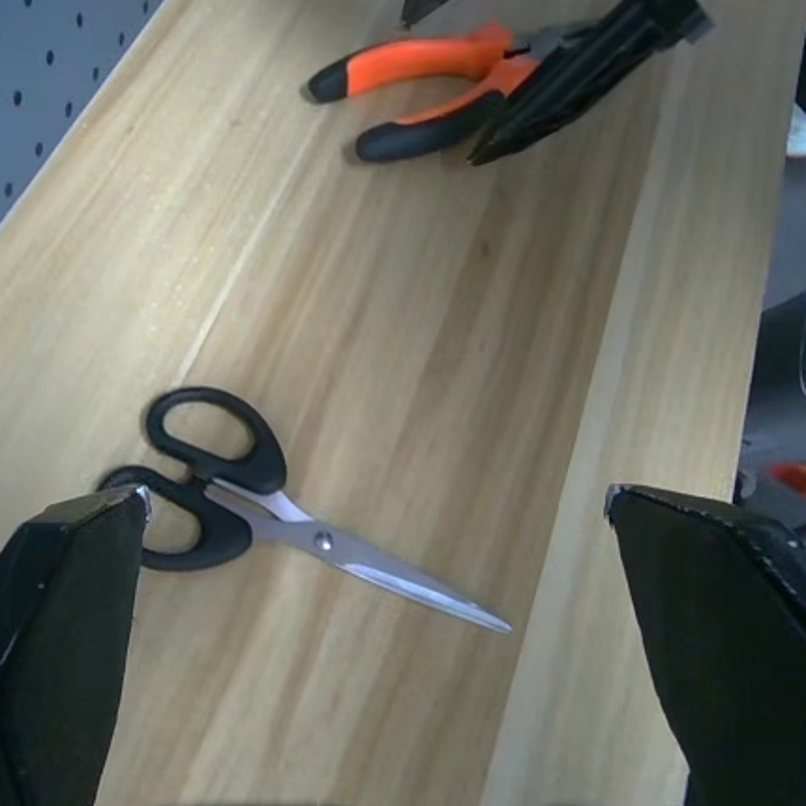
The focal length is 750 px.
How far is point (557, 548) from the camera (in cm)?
24.8
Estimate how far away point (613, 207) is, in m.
0.305
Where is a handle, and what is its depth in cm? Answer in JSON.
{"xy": [259, 471], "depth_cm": 25.0}
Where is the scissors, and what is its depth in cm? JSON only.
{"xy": [218, 486], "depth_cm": 25.3}
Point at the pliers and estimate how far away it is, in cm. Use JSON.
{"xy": [493, 55], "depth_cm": 32.4}
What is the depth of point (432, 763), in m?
0.225
